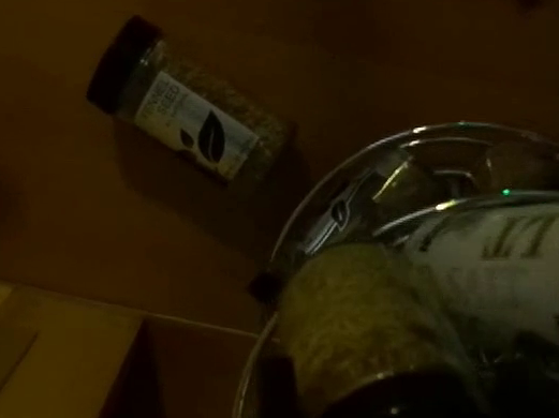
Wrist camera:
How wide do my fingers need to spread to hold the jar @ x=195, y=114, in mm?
37 millimeters
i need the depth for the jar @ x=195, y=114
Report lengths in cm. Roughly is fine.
35 centimeters
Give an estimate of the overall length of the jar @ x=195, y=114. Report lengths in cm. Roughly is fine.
9 centimeters
